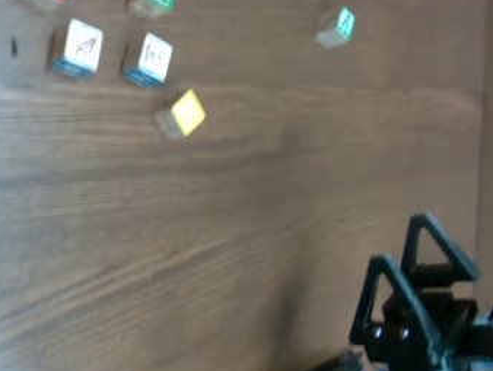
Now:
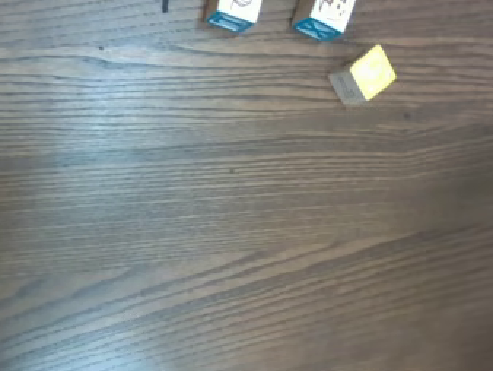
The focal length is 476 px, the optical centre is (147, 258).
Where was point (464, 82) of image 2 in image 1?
[249, 121]
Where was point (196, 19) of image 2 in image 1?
[43, 62]
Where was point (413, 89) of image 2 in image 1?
[216, 126]
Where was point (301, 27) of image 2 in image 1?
[131, 73]
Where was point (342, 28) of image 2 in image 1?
[162, 76]
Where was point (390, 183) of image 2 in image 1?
[207, 200]
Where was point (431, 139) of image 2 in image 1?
[232, 165]
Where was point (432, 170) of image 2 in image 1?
[235, 189]
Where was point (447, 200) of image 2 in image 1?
[247, 212]
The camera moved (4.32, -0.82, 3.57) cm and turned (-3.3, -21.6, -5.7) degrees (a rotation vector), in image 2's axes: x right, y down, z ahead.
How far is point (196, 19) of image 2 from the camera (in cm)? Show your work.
Match in image 1: (43, 62)
Lens distortion: small
With the camera's turn undone = (43, 62) rotated by (3.3, 21.6, 5.7) degrees = (246, 29)
Parallax in x = 246 - 196 = 50 px
Pixels from centre = 246 - 147 = 99 px
Depth = (focal length * move right - pixels from centre * move ahead) / parallax = (476 * 4.32 - 99 * 3.57) / 50 = (2056.32 - 353.43) / 50 = 1702.89 / 50 = 34.1 cm
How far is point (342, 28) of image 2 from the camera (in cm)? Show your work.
Match in image 1: (162, 76)
Lens distortion: small
With the camera's turn undone = (162, 76) rotated by (3.3, 21.6, 5.7) degrees = (379, 36)
Parallax in x = 379 - 342 = 37 px
Pixels from centre = 379 - 147 = 232 px
Depth = (focal length * move right - pixels from centre * move ahead) / parallax = (476 * 4.32 - 232 * 3.57) / 37 = (2056.32 - 828.24) / 37 = 1228.08 / 37 = 33.2 cm
